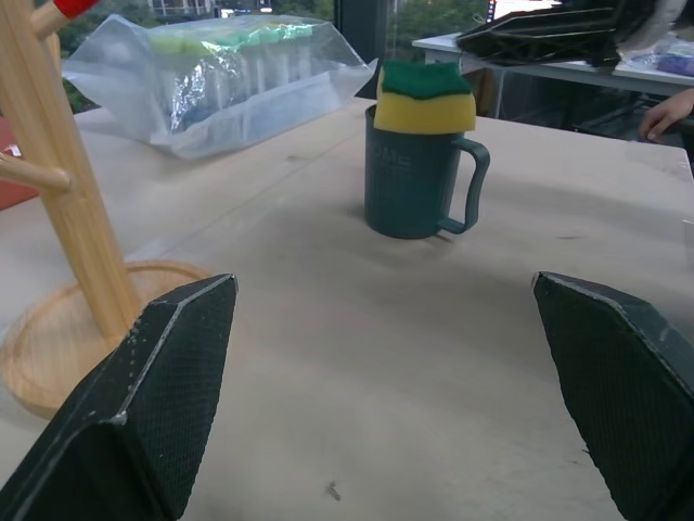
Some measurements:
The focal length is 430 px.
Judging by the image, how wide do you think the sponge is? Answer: Approximately 2.4 inches
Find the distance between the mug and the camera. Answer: Approximately 12.4 inches
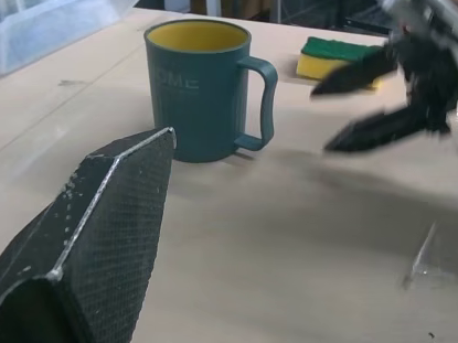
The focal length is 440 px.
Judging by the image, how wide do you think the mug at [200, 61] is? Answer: Approximately 3.6 inches
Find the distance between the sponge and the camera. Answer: Approximately 18.7 inches
